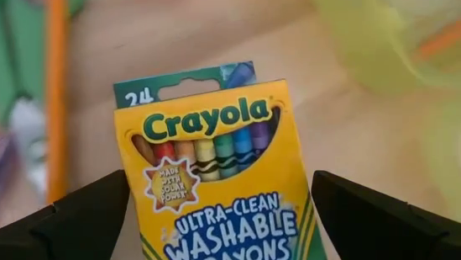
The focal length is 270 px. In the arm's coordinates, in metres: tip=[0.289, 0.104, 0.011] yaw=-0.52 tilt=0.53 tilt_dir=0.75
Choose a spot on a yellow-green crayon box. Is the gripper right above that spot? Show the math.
Yellow-green crayon box: at (229, 229)
Spot straight below the gripper: (224, 179)
Gap right in the picture ≈ 0.000 m
Gap up in the picture ≈ -0.018 m
Picture right, in the arm's axes = (cos(yaw), sin(yaw)) = (cos(-0.52), sin(-0.52)) = (0.868, -0.497)
Picture up, in the arm's axes = (-sin(yaw), cos(yaw)) = (0.497, 0.868)
Move = gap right × picture right + gap up × picture up = 0.000 × (0.868, -0.497) + (-0.018) × (0.497, 0.868) = (-0.009, -0.016) m
Goal = tip + move = (0.289, 0.104) + (-0.009, -0.016) = (0.280, 0.088) m
Distance to move = √((-0.009)² + (-0.016)²) = 0.018 m
Lined up (within 0.02 m)? 0.018 < 0.02, so yes
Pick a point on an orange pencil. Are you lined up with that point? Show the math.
Orange pencil: at (55, 156)
Spot straight below the gripper: (224, 179)
Gap right in the picture ≈ -0.074 m
Gap up in the picture ≈ 0.010 m
Picture right, in the arm's axes = (cos(yaw), sin(yaw)) = (cos(-0.52), sin(-0.52)) = (0.868, -0.497)
Picture up, in the arm's axes = (-sin(yaw), cos(yaw)) = (0.497, 0.868)
Move = gap right × picture right + gap up × picture up = -0.074 × (0.868, -0.497) + 0.010 × (0.497, 0.868) = (-0.059, 0.045) m
Goal = tip + move = (0.289, 0.104) + (-0.059, 0.045) = (0.230, 0.149) m
Distance to move = √((-0.059)² + 0.045²) = 0.074 m
Lined up (within 0.02 m)? 0.074 ≥ 0.02, so no
